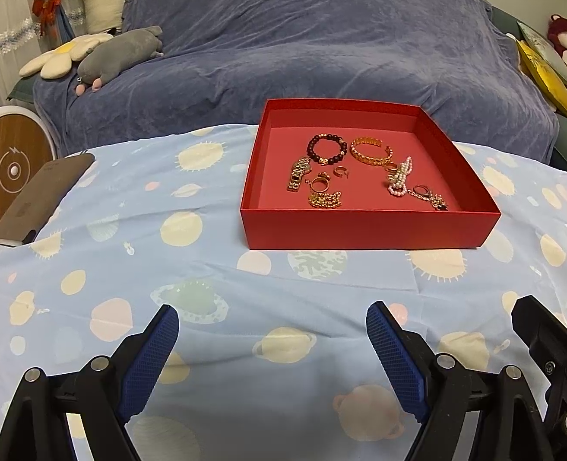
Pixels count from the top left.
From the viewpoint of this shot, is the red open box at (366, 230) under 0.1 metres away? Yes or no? no
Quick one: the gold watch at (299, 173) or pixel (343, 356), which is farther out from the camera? gold watch at (299, 173)
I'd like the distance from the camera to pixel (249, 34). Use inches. 36
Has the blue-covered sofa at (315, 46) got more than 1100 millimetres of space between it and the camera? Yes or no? no
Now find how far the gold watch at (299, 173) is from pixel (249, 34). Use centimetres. 100
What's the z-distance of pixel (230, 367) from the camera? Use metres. 0.17
